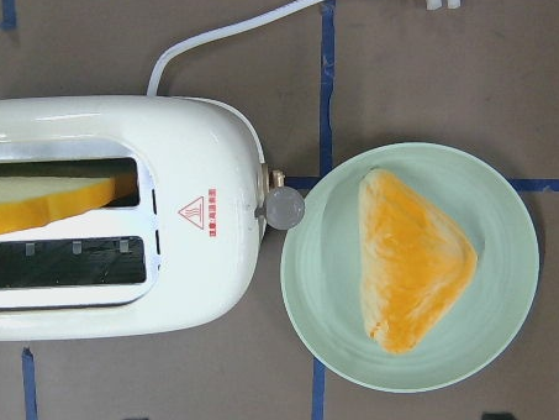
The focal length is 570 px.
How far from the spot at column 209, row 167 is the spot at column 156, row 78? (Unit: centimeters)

17.0 cm.

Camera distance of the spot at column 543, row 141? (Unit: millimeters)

444 mm.

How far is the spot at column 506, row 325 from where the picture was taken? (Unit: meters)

0.447 m.

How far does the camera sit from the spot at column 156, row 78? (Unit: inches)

16.9 in.

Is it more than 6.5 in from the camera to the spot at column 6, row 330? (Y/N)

Y.

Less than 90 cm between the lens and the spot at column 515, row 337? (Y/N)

Y.

